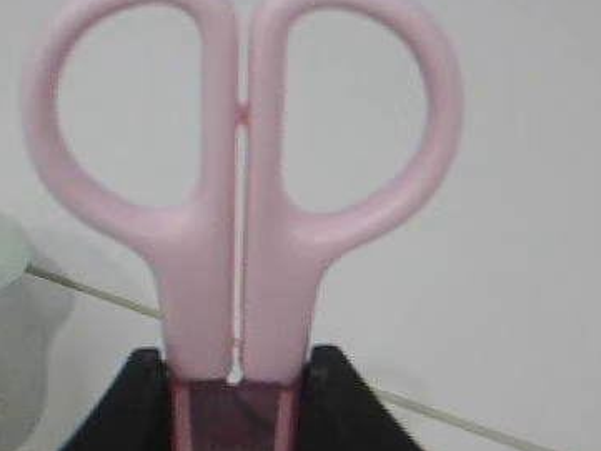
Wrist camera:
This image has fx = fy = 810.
- the surface at (422, 270) depth (from camera) (inches): 15.0
- estimated depth of the surface at (410, 443) (inches): 3.6
- sensor-to-surface at (503, 14) distance (inches): 23.6
- the surface at (47, 327) distance from lens (inches): 14.0
- the surface at (578, 275) z distance from camera (inches): 14.9
- depth order the surface at (193, 165) vs the surface at (485, 9) - farther: surface at (485, 9)
